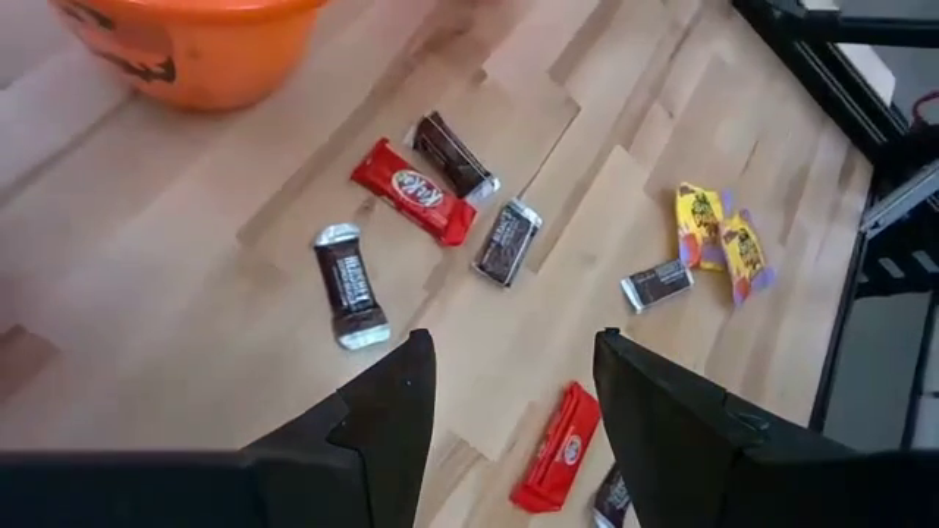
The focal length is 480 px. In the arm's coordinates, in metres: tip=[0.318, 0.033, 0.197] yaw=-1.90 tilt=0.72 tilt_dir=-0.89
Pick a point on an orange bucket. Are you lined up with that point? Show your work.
Orange bucket: at (207, 53)
Going straight down, the gripper lands at: (349, 374)
Offset right in the picture ≈ -0.086 m
Offset up in the picture ≈ 0.131 m
Picture right, in the arm's axes = (cos(yaw), sin(yaw)) = (cos(-1.90), sin(-1.90)) = (-0.323, -0.946)
Picture up, in the arm's axes = (-sin(yaw), cos(yaw)) = (0.946, -0.323)
Move = offset right * picture right + offset up * picture up = -0.086 * (-0.323, -0.946) + 0.131 * (0.946, -0.323) = (0.152, 0.039) m
Target = tip + move = (0.318, 0.033) + (0.152, 0.039) = (0.470, 0.072) m
Length of the move = sqrt(0.152^2 + 0.039^2) = 0.157 m
Lined up (within 0.02 m)? 0.157 >= 0.02, so no
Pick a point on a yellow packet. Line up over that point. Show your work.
Yellow packet: at (702, 204)
Going straight down, the gripper lands at: (349, 374)
Offset right in the picture ≈ 0.307 m
Offset up in the picture ≈ 0.153 m
Picture right, in the arm's axes = (cos(yaw), sin(yaw)) = (cos(-1.90), sin(-1.90)) = (-0.323, -0.946)
Picture up, in the arm's axes = (-sin(yaw), cos(yaw)) = (0.946, -0.323)
Move = offset right * picture right + offset up * picture up = 0.307 * (-0.323, -0.946) + 0.153 * (0.946, -0.323) = (0.046, -0.340) m
Target = tip + move = (0.318, 0.033) + (0.046, -0.340) = (0.364, -0.307) m
Length of the move = sqrt(0.046^2 + (-0.340)^2) = 0.343 m
Already lined up (within 0.02 m)? 0.343 >= 0.02, so no
